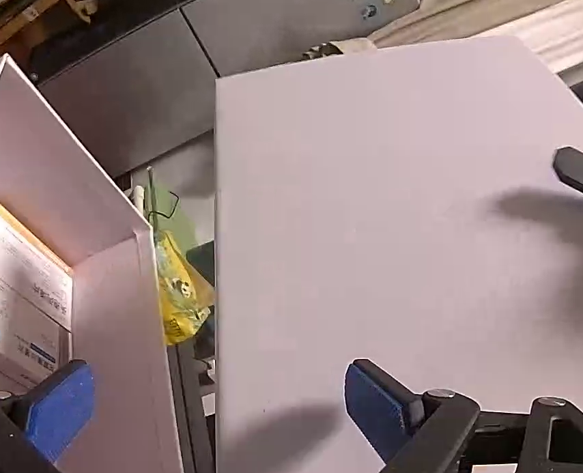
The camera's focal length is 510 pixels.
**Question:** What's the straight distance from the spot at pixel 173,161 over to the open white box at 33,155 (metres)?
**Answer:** About 1.661m

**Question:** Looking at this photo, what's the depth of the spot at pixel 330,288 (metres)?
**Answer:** About 0.201m

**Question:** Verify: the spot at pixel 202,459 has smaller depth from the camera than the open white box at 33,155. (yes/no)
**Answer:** No

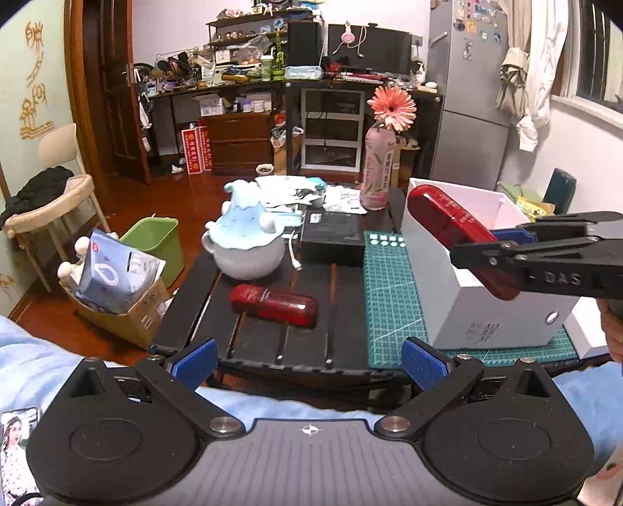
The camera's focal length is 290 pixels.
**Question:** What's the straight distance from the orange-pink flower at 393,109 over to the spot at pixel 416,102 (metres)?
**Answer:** About 1.772m

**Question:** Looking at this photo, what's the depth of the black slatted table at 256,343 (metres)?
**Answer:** About 0.348m

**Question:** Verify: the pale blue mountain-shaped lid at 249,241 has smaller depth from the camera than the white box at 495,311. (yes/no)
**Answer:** No

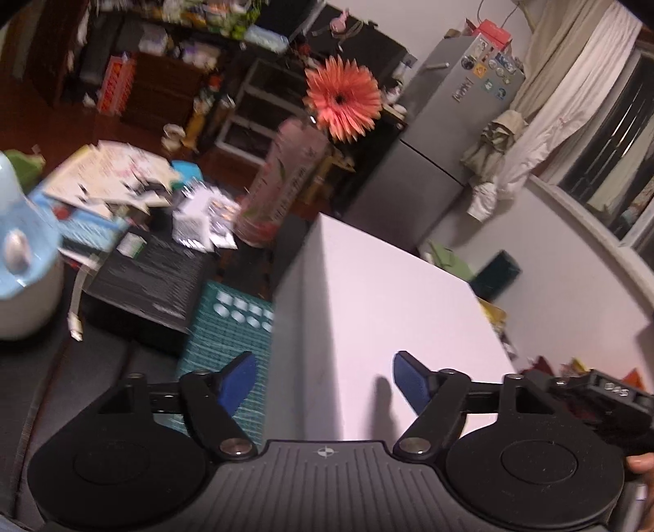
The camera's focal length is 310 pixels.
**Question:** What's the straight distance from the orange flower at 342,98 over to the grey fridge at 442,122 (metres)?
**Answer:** About 1.380m

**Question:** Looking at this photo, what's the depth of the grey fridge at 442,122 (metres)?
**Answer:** About 1.359m

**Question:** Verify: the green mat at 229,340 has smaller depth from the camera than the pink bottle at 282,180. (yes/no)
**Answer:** Yes

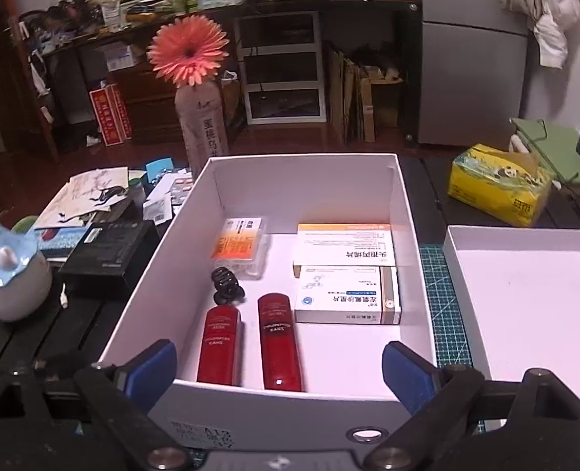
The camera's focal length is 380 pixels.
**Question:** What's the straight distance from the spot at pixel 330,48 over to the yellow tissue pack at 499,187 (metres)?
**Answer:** About 1.565m

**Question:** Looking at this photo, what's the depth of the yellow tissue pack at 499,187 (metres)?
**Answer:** About 0.451m

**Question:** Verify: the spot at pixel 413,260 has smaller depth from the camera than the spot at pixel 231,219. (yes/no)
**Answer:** Yes

